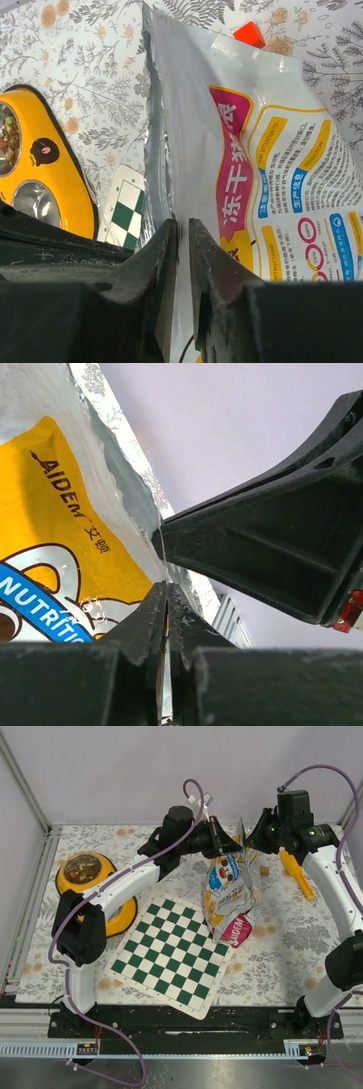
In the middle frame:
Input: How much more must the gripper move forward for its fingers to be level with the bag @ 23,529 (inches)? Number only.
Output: 0.7
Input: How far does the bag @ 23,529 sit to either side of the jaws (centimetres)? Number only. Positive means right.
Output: -6.5
